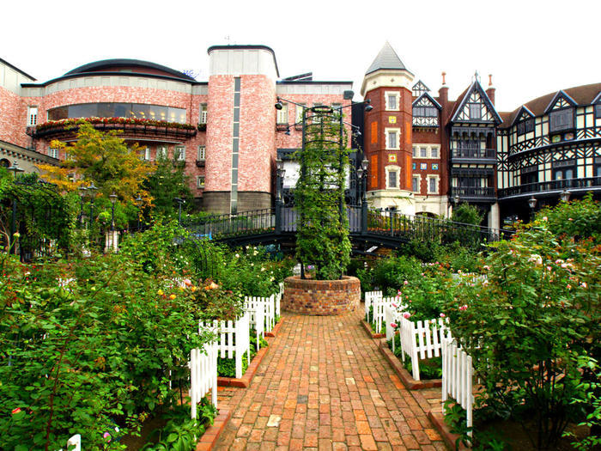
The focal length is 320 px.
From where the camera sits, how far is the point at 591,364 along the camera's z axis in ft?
7.45

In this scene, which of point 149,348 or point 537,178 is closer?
point 149,348

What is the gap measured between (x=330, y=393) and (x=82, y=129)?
78.0 feet

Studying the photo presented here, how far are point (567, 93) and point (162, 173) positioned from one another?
37.2m

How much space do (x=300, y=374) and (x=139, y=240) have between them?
12.2 feet

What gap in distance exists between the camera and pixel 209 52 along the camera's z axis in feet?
81.1

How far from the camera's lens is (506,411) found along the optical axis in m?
3.20

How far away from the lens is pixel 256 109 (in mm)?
24281

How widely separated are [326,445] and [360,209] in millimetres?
11934

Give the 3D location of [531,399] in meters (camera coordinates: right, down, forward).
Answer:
(2.33, 1.76, 3.20)

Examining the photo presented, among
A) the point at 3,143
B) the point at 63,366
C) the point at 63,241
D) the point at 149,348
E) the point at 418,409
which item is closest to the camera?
the point at 63,366

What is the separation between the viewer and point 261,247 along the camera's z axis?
12.6 meters

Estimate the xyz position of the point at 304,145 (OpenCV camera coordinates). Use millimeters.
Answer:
(129, -2676, 10641)

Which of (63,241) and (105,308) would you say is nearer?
(105,308)

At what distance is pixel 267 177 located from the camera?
81.5ft

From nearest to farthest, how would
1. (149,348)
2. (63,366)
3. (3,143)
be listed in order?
(63,366) → (149,348) → (3,143)

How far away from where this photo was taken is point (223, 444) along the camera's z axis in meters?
3.26

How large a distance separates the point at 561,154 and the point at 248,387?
34.6 m

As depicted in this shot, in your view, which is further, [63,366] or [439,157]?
[439,157]

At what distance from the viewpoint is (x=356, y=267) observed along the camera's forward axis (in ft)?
43.3

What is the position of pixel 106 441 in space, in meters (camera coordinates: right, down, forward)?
(-1.31, 1.46, 2.15)

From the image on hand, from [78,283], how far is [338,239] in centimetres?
752

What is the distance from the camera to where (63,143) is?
68.4 feet
